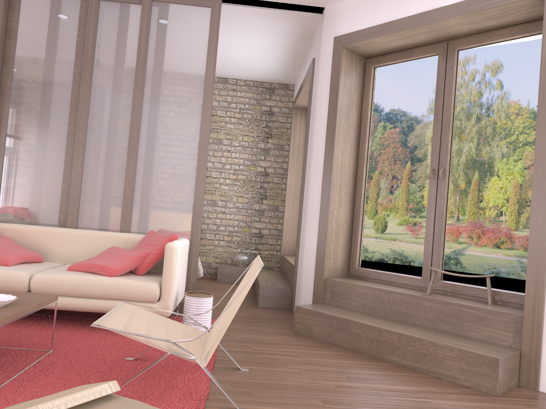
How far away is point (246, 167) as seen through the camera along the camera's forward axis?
25.1 ft

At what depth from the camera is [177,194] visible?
4.77 meters

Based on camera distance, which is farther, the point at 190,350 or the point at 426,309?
the point at 426,309

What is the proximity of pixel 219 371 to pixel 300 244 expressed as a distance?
2.39 m

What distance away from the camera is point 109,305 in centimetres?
366

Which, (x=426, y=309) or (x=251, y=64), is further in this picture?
(x=251, y=64)

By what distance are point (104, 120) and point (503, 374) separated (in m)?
4.13

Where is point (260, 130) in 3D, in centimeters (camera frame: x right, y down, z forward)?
(-20, -121, 768)

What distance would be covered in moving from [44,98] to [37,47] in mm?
528

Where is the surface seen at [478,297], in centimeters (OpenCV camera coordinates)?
(169, 77, 390)

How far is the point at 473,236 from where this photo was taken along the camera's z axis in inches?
156

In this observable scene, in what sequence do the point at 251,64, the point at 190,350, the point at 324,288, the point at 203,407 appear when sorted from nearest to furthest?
the point at 203,407
the point at 190,350
the point at 324,288
the point at 251,64

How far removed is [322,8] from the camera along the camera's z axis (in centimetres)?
500

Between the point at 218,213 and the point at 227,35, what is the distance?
2.84 metres

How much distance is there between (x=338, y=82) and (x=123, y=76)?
2174mm

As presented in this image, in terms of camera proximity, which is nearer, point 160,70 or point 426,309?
point 426,309

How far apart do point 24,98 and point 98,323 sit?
3301 millimetres

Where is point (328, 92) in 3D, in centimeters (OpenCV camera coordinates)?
(56, -113, 477)

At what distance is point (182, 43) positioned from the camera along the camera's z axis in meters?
4.82

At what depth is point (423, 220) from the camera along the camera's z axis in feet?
14.1

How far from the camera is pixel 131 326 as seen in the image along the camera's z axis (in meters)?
2.61

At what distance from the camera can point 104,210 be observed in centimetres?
477

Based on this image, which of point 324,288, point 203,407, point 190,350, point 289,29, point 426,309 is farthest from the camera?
point 289,29
